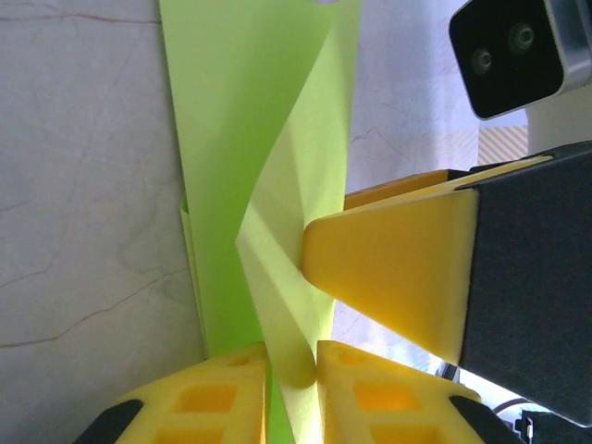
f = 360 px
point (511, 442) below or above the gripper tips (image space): Below.
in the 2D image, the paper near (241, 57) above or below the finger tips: Above.
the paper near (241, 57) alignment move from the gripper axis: 14 millimeters left, 70 millimeters up.
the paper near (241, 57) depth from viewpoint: 96 millimeters.
